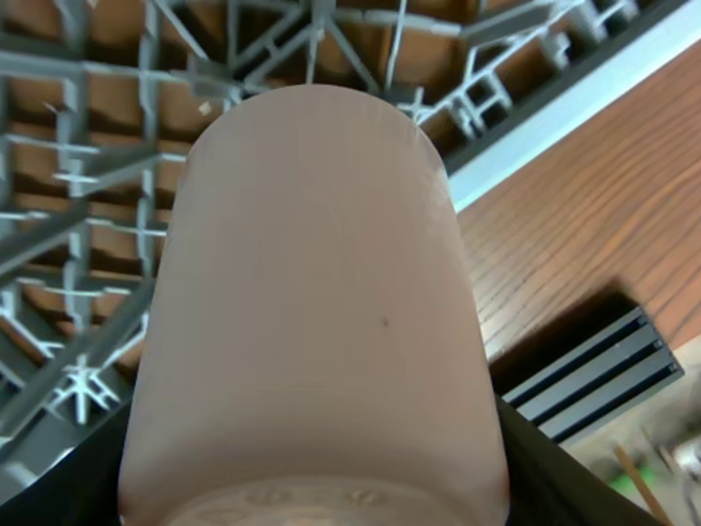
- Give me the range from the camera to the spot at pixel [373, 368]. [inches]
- 2.7 in.
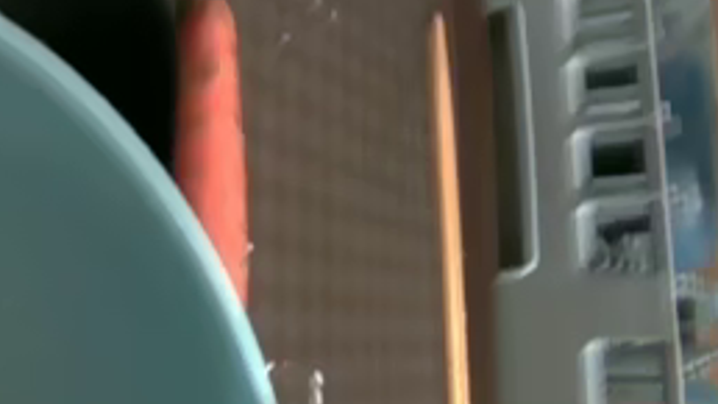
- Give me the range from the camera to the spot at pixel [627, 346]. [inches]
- 18.8 in.
